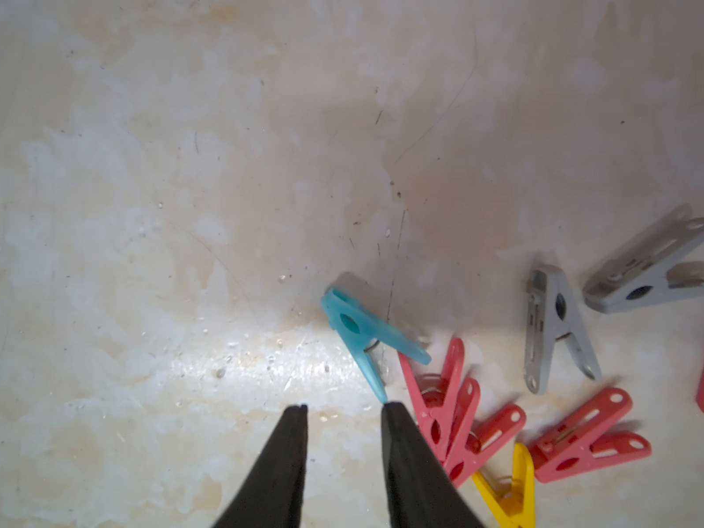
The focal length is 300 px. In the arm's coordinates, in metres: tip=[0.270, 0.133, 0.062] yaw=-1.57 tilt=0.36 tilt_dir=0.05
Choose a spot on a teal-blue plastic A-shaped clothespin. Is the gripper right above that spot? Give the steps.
Teal-blue plastic A-shaped clothespin: at (357, 325)
Where the gripper would land: (352, 366)
Offset right in the image: about 0.002 m
Offset up in the image: about 0.019 m
Image right, in the arm's axes = (cos(yaw), sin(yaw)) = (cos(-1.57), sin(-1.57)) = (0.001, -1.000)
Image up, in the arm's axes = (-sin(yaw), cos(yaw)) = (1.000, 0.001)
Move = offset right * image right + offset up * image up = 0.002 * (0.001, -1.000) + 0.019 * (1.000, 0.001) = (0.019, -0.002) m
Goal = tip + move = (0.270, 0.133) + (0.019, -0.002) = (0.289, 0.131) m
Length of the move = sqrt(0.019^2 + (-0.002)^2) = 0.019 m
Lined up (within 0.02 m)? 0.019 < 0.02, so yes
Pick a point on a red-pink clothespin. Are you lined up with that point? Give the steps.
Red-pink clothespin: at (574, 449)
Where the gripper would land: (352, 366)
Offset right in the image: about 0.107 m
Offset up in the image: about -0.038 m
Image right, in the arm's axes = (cos(yaw), sin(yaw)) = (cos(-1.57), sin(-1.57)) = (0.001, -1.000)
Image up, in the arm's axes = (-sin(yaw), cos(yaw)) = (1.000, 0.001)
Move = offset right * image right + offset up * image up = 0.107 * (0.001, -1.000) + (-0.038) * (1.000, 0.001) = (-0.038, -0.107) m
Goal = tip + move = (0.270, 0.133) + (-0.038, -0.107) = (0.232, 0.026) m
Length of the move = sqrt((-0.038)^2 + (-0.107)^2) = 0.114 m
Lined up (within 0.02 m)? 0.114 >= 0.02, so no
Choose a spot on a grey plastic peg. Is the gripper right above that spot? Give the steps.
Grey plastic peg: at (633, 283)
Where the gripper would land: (352, 366)
Offset right in the image: about 0.124 m
Offset up in the image: about 0.039 m
Image right, in the arm's axes = (cos(yaw), sin(yaw)) = (cos(-1.57), sin(-1.57)) = (0.001, -1.000)
Image up, in the arm's axes = (-sin(yaw), cos(yaw)) = (1.000, 0.001)
Move = offset right * image right + offset up * image up = 0.124 * (0.001, -1.000) + 0.039 * (1.000, 0.001) = (0.039, -0.124) m
Goal = tip + move = (0.270, 0.133) + (0.039, -0.124) = (0.309, 0.009) m
Length of the move = sqrt(0.039^2 + (-0.124)^2) = 0.130 m
Lined up (within 0.02 m)? 0.130 >= 0.02, so no
